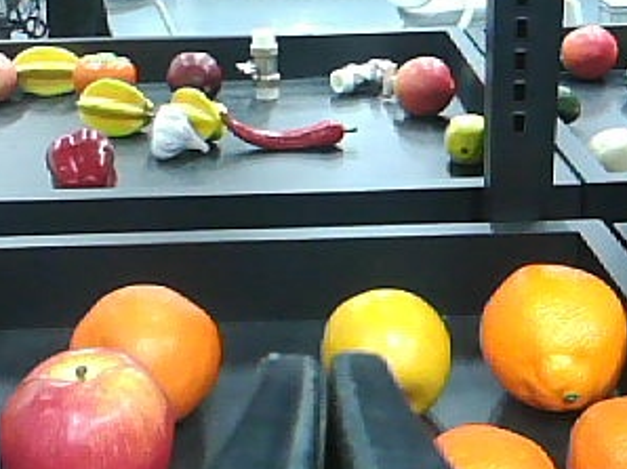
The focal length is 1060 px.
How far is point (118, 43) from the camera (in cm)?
160.7
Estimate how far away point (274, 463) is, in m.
0.093
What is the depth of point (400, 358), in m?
0.666
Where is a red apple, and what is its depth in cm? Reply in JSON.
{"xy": [426, 83], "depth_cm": 138.0}
